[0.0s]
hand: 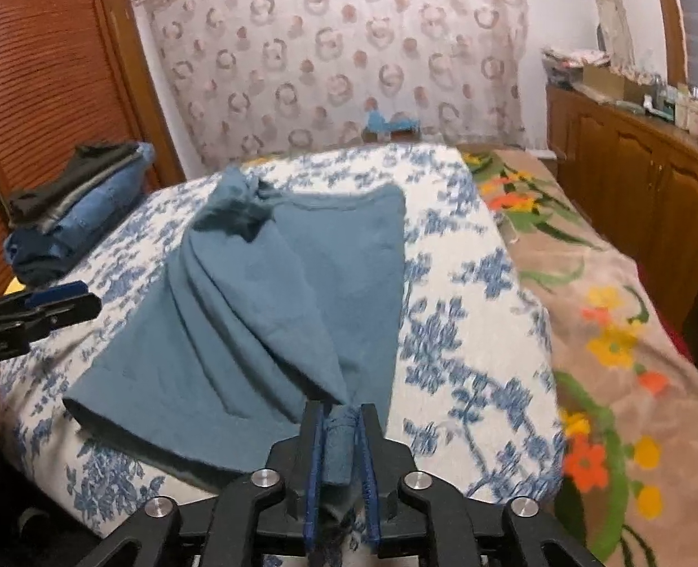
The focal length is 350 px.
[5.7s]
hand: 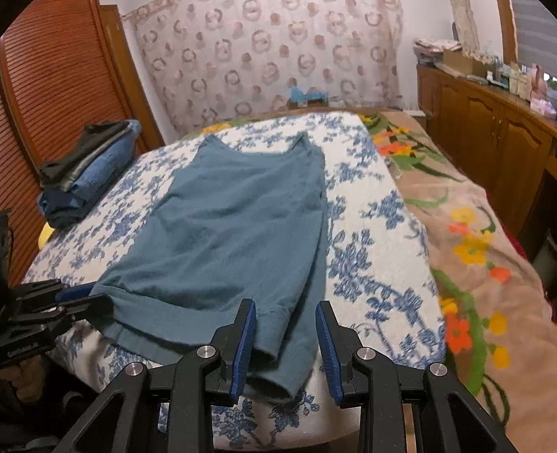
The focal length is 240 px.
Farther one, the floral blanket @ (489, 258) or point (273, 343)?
Probably the floral blanket @ (489, 258).
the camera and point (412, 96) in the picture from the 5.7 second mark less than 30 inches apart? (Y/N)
N
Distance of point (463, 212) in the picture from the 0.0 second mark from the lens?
Looks like 11.4 inches.
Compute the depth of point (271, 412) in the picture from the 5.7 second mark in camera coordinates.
The camera is 4.5 inches from point (271, 412) in the picture from the 5.7 second mark.
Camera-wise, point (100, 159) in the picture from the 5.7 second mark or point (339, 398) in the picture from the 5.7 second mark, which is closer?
Point (339, 398) in the picture from the 5.7 second mark is in front.
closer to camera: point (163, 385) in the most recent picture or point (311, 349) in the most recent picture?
Point (163, 385) in the most recent picture is nearer.
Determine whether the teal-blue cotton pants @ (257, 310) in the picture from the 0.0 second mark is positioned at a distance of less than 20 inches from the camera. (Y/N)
Y
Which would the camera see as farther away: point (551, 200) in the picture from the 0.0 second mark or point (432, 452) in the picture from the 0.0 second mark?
Point (551, 200) in the picture from the 0.0 second mark is farther.
